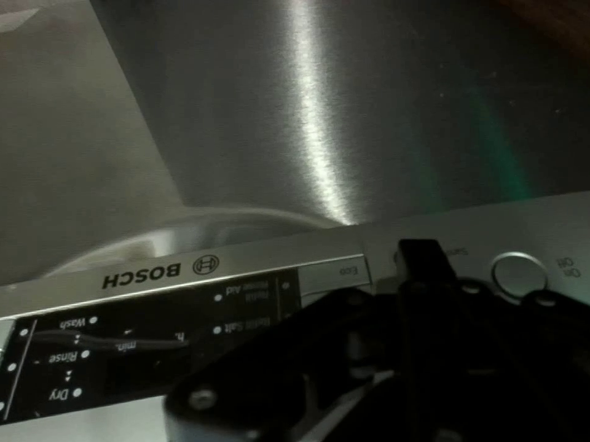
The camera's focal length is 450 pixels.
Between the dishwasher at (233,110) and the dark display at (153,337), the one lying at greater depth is the dishwasher.
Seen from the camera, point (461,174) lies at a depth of 25.0 centimeters.
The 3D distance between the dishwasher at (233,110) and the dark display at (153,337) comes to 22.3 centimeters.
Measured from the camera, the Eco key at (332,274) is 18.4 centimeters away.
